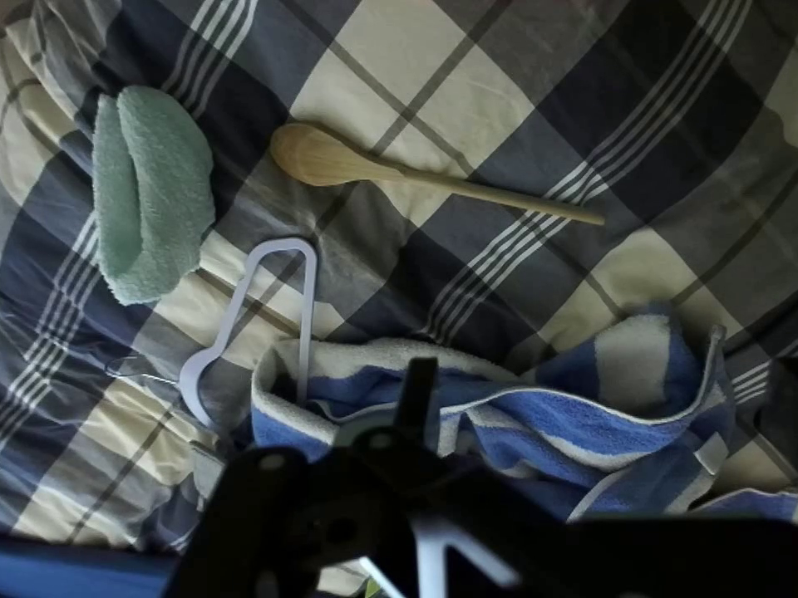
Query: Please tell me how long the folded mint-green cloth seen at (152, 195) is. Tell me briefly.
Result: Looks like 7.1 in.
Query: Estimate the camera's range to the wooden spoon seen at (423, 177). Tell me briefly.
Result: Maybe 21.2 in.
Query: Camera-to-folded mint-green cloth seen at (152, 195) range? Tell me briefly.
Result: I'd say 20.1 in.
